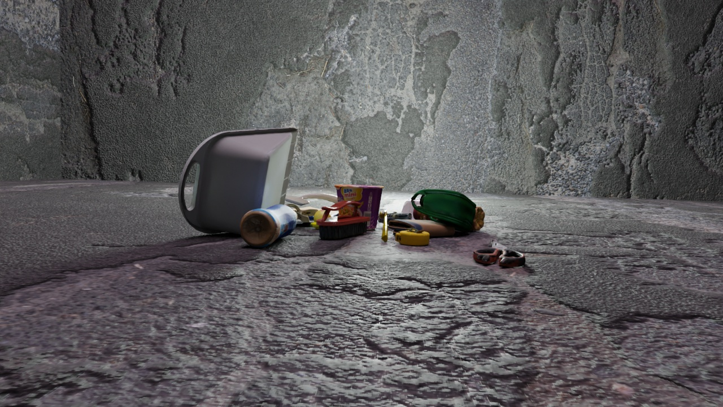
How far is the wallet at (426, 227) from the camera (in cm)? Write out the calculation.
Edges: (388, 221), (455, 233)
Real span across the line of sight ≈ 14.2 cm
Span in the image = √((455 − 388)² + (233 − 221)²) = 68 px
Focal length ≈ 520 px
Distance from the camera = focal length × real span / span in the image = 520 × 14.2 / 68 = 108.6 cm
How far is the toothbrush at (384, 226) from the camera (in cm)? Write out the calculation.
Edges: (384, 211), (384, 242)
Real span across the line of sight ≈ 6.3 cm
Span in the image = 242 − 211 = 31 px
Distance from the camera = focal length × real span / span in the image = 520 × 6.3 / 31 = 105.7 cm
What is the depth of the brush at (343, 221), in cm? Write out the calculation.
Edges: (316, 221), (369, 220)
Real span across the line of sight ≈ 10.6 cm
Span in the image = √((369 − 316)² + (221 − 220)²) = 53 px
Distance from the camera = focal length × real span / span in the image = 520 × 10.6 / 53 = 104.0 cm
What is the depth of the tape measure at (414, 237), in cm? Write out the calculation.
Edges: (395, 237), (429, 237)
Real span across the line of sight ≈ 6.5 cm
Span in the image = 429 − 395 = 34 px
Distance from the camera = focal length × real span / span in the image = 520 × 6.5 / 34 = 99.4 cm
